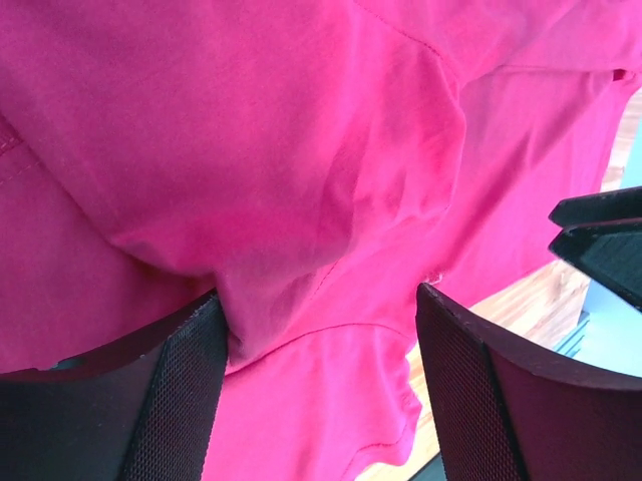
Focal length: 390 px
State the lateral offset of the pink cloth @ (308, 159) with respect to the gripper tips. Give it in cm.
Should be 0.7 cm to the left.
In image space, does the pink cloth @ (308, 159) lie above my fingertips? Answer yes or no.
Yes.
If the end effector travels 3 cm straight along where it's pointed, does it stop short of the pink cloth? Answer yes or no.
yes
